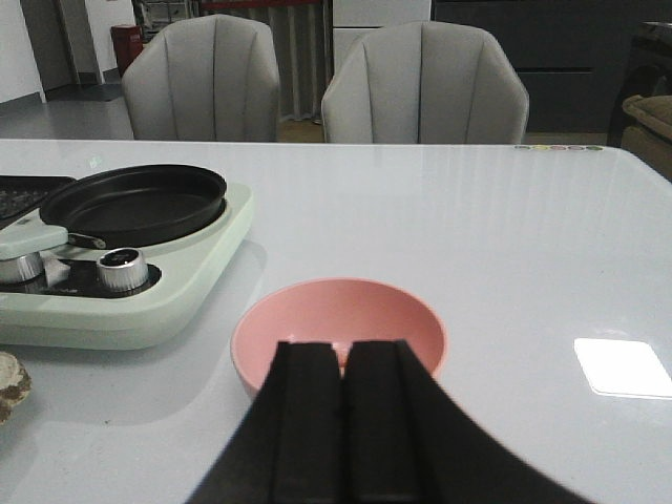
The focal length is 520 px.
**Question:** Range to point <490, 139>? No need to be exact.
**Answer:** 1218 mm.

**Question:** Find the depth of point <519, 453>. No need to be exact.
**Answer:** 312 mm.

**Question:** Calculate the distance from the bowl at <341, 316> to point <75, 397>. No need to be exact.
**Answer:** 194 mm.

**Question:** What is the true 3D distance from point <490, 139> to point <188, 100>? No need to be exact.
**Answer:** 940 mm.

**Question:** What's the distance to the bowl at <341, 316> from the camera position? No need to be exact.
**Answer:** 383 mm.

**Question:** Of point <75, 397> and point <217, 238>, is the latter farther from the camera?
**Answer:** Yes.

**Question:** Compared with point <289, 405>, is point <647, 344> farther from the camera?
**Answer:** Yes.

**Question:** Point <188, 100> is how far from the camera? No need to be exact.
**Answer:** 1626 mm.

